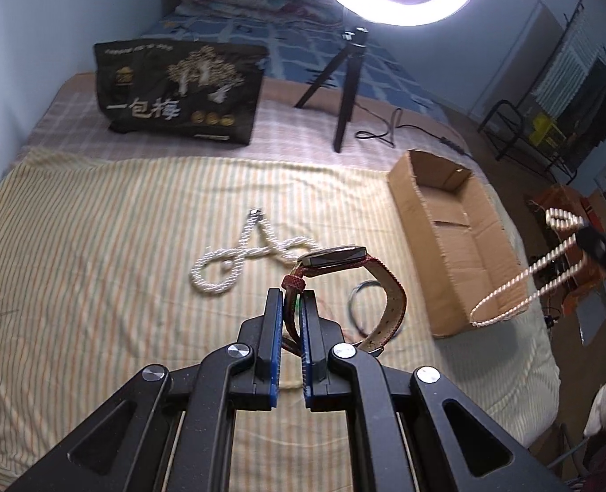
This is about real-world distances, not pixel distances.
How far off is the spot at pixel x=466, y=323 from the spot at pixel x=252, y=83? 37 centimeters.
From the camera, how far is the spot at pixel x=252, y=83? 29 centimeters.
distance from camera to the spot at pixel x=452, y=141? 60 centimeters.
How much distance separates the camera from the spot at pixel x=271, y=0? 72 centimeters.
Tell me the distance from the viewpoint to the spot at pixel x=466, y=323. 24 centimeters.
Depth of the spot at pixel x=249, y=210 from the viewer? 31 centimeters.
